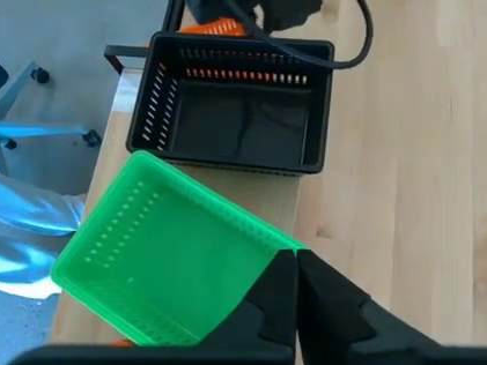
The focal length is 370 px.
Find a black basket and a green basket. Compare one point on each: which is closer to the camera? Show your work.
Black basket: at (234, 107), depth ≈ 36.3 cm
Green basket: at (167, 255), depth ≈ 32.4 cm
Depths: 32.4 < 36.3
Closer: green basket
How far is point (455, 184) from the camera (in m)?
0.474
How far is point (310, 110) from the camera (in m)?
0.341
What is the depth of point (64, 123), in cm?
138.3
